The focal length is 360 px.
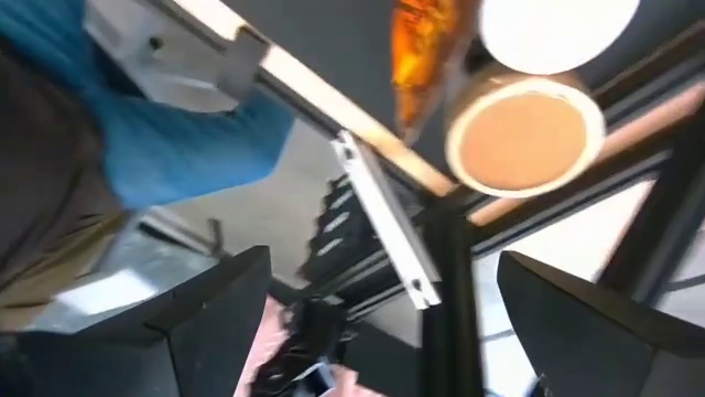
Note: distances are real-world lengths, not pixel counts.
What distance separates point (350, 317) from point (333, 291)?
7.4 cm

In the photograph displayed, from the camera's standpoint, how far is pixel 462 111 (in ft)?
0.50

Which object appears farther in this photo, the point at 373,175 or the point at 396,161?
the point at 396,161

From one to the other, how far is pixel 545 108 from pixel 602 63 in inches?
4.74

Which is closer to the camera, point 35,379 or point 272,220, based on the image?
point 35,379

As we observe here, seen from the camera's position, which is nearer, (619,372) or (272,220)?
(619,372)

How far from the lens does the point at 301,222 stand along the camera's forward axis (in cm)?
157.3

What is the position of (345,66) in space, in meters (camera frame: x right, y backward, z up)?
(-0.006, -0.258, 0.097)

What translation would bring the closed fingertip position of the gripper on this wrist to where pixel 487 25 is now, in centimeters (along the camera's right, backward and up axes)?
(3.5, -1.1, 7.8)

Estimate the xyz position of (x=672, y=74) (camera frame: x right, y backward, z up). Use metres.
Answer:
(0.187, -0.208, 0.074)

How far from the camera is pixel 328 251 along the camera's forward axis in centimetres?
44.6

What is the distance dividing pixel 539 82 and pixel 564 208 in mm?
202

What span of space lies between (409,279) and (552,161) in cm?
14.5

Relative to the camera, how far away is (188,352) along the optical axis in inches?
2.50

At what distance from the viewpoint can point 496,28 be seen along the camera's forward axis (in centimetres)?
12.1

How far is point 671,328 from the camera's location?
0.06m

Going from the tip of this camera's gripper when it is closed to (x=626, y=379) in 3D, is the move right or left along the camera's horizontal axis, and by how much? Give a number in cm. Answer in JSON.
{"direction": "right", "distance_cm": 3.8}

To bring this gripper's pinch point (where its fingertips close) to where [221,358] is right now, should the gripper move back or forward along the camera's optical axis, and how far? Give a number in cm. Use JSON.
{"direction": "back", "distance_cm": 3.3}

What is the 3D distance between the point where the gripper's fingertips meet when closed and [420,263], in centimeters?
16.9

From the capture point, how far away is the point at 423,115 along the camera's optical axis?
150 mm

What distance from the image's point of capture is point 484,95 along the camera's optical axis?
0.477 ft

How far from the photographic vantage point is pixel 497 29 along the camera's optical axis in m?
0.12

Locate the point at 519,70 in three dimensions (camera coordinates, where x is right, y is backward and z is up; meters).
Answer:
(0.062, -0.133, 0.049)

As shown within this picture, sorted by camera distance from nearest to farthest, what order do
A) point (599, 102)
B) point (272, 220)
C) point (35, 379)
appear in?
point (35, 379), point (599, 102), point (272, 220)

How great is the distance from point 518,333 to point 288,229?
5.174 ft

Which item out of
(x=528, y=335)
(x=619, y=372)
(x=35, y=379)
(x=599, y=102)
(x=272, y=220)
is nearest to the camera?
(x=35, y=379)
